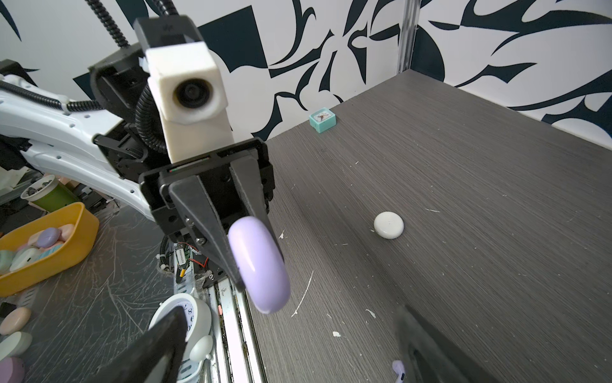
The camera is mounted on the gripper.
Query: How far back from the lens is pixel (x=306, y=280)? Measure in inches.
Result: Around 14.8 inches
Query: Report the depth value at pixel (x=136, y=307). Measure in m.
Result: Around 0.414 meters
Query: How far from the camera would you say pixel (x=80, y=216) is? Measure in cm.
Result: Around 52.8 centimeters
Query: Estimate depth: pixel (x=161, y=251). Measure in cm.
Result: Around 47.1 centimeters
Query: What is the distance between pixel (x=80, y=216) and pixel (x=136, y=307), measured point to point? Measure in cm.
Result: Around 29.2 centimeters
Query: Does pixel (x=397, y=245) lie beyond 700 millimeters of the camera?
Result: No
